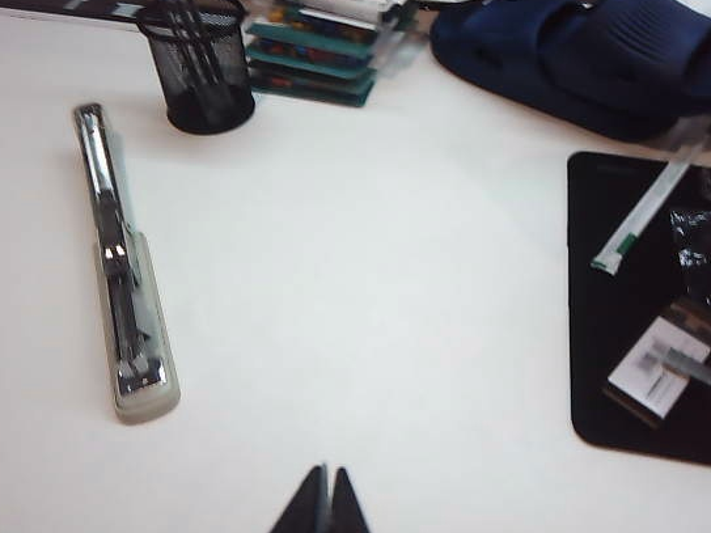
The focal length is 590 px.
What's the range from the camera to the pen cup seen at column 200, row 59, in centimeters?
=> approx. 51.1cm
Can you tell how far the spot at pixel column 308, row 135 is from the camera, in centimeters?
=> approx. 55.8cm
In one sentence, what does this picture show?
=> It shows a white table with a long stapler, a black mesh cup, a stack of green packets, dark blue footwear and a black mat with small items on it.
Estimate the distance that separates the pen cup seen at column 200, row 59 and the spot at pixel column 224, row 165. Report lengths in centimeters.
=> approx. 9.0cm
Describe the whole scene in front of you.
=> A white tabletop has a long metal and grey stapler on the left and a black mesh cup holding dark pens or sticks behind it. A stack of green-edged packets and a dark blue slipper or clog sit at the back, while a black mat on the right holds a few small packaged items. The middle of the table is clear, and two dark gripper tips show at the bottom edge.
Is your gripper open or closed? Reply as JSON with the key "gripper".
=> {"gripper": "closed"}
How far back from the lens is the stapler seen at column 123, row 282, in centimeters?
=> approx. 41.1cm
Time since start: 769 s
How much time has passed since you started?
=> 769 seconds have passed since the start.
